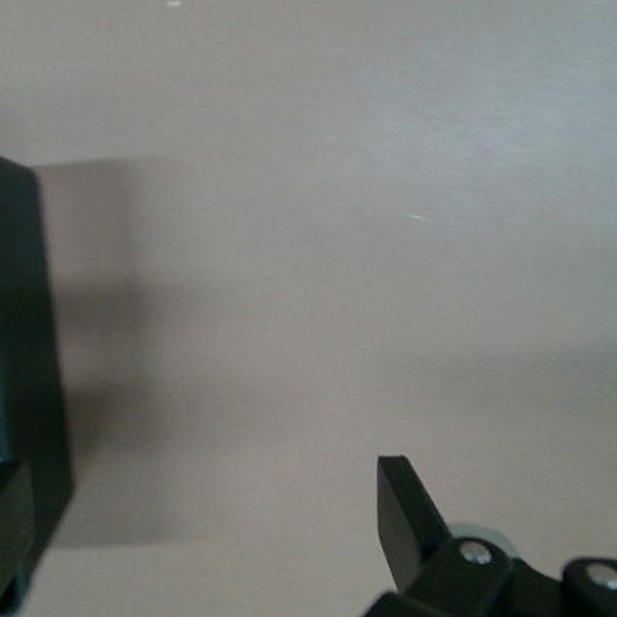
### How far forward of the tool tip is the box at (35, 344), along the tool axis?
Approx. 6.5 in.

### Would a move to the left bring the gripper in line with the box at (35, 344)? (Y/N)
Y.

